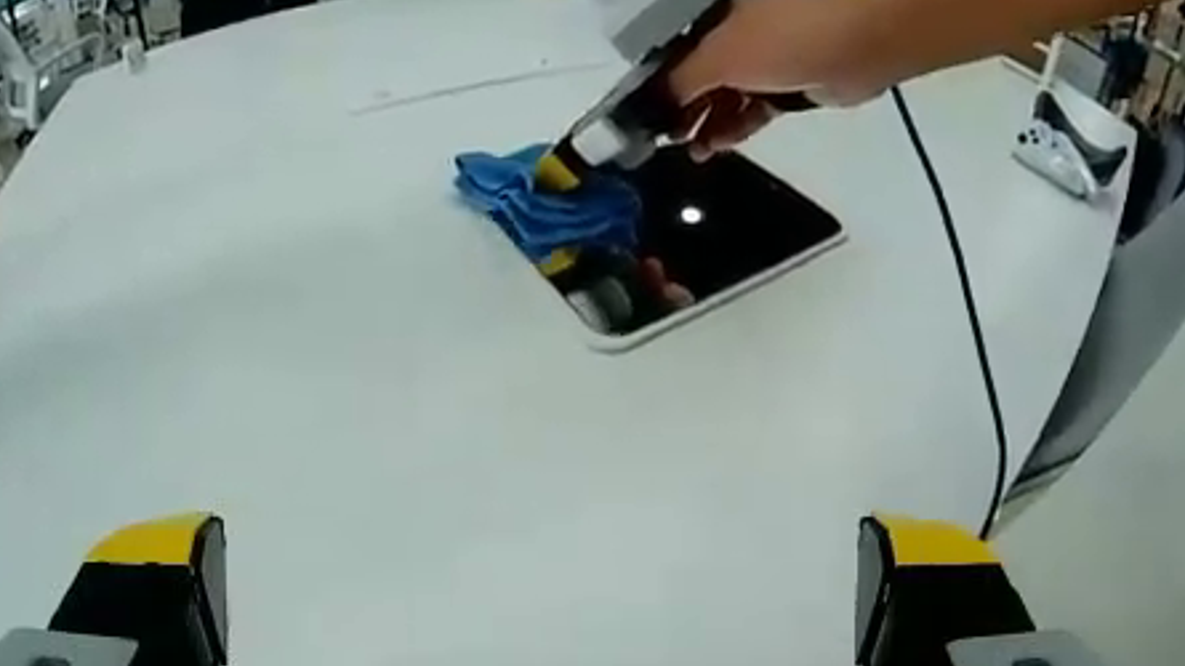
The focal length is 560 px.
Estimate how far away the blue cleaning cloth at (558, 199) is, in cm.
38.5
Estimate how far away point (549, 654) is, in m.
0.179
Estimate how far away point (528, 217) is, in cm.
35.4
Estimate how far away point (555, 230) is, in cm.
35.3
